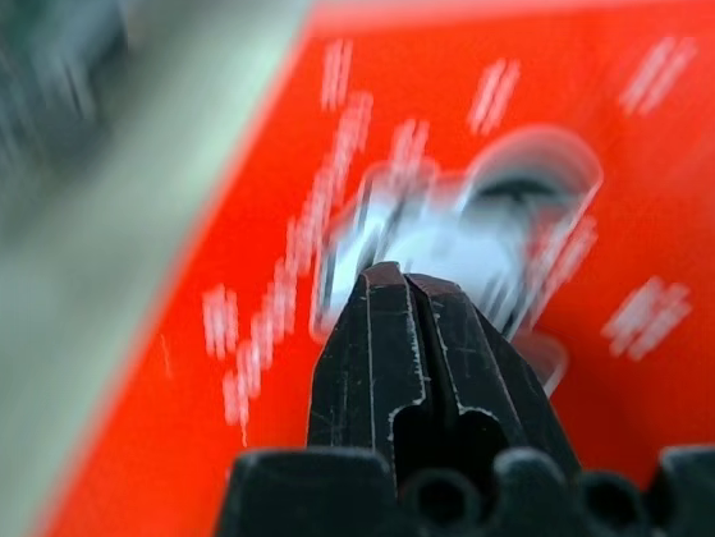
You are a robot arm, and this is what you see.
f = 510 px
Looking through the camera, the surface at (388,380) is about 65 mm away.
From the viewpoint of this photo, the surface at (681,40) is 125 mm away.
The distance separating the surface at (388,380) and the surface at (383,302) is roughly 15 mm.
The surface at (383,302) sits 77 mm from the camera.
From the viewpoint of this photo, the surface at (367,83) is 158 mm away.
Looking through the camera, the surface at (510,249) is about 116 mm away.
